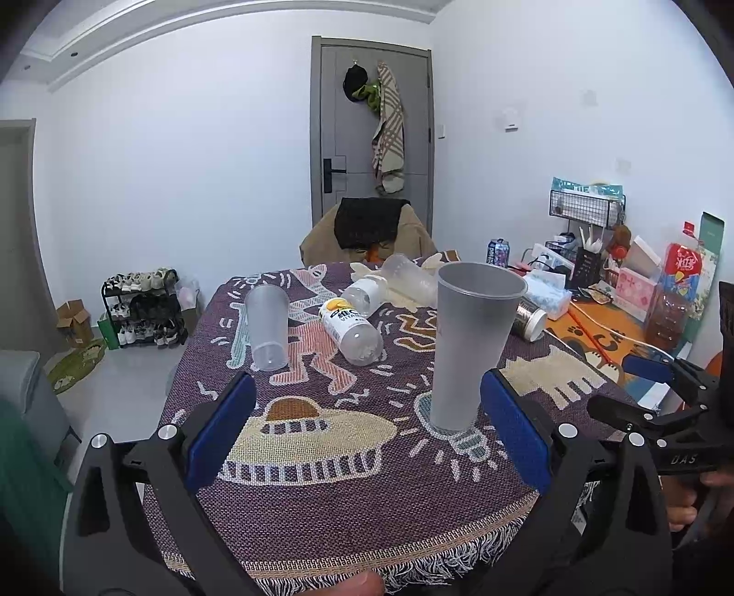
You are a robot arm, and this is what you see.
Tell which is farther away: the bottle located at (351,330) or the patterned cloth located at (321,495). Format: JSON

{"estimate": "bottle"}

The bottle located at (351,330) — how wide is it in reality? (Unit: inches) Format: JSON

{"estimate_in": 2.4}

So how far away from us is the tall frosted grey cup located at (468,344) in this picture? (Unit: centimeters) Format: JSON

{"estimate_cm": 23.6}

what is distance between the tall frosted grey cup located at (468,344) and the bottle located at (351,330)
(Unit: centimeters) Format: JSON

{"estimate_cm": 20.5}

